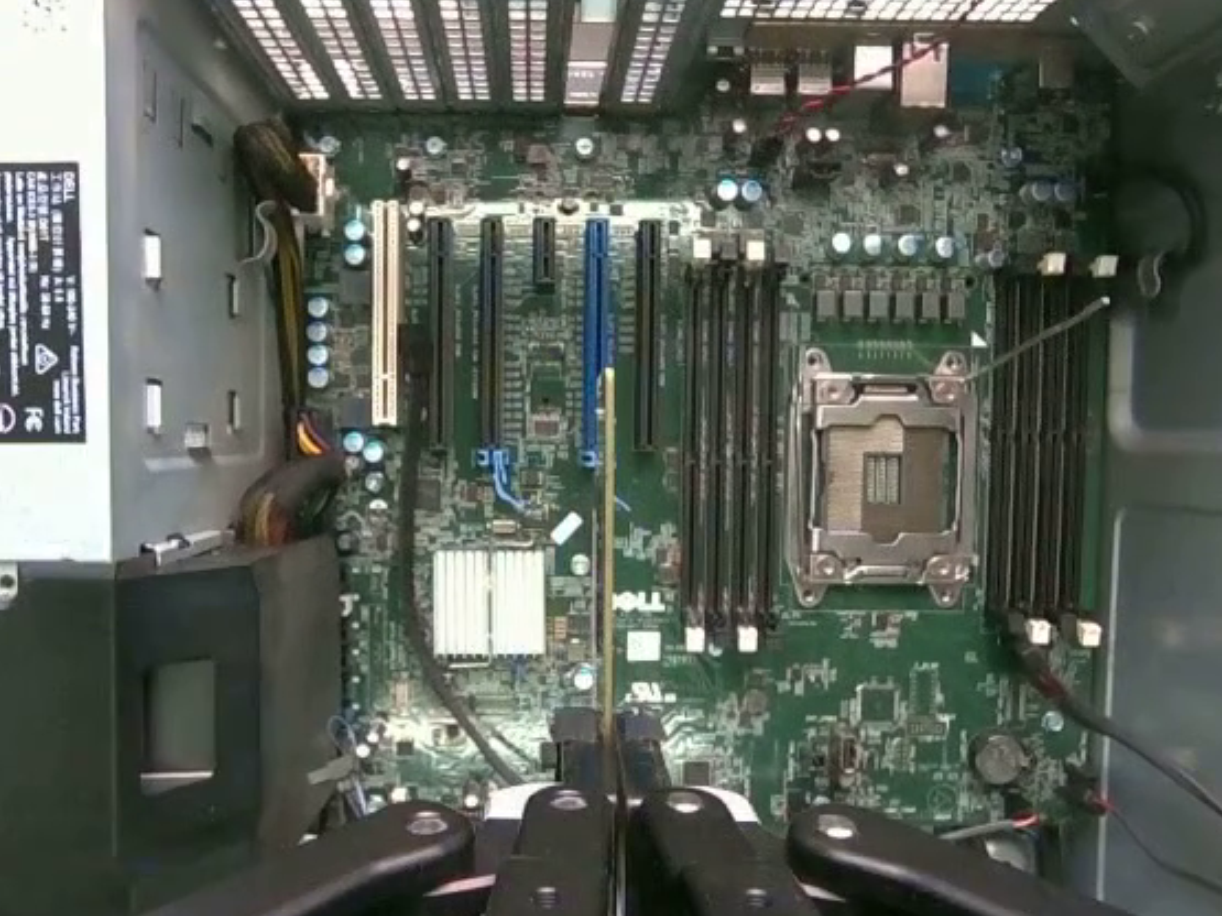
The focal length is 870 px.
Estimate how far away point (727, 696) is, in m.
0.353
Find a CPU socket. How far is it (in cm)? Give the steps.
Position in the image: (881, 481)
Endpoints: (882, 375), (882, 584)
Apparent size = 584 - 375 = 209 px
Real size ~ 8.4 cm
Distance from the camera = focal length * real size / apparent size = 870 * 8.4 / 209 = 35.0 cm
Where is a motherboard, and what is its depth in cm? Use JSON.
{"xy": [793, 304], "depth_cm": 34.6}
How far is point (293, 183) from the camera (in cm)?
28.1
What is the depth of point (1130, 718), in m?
0.336
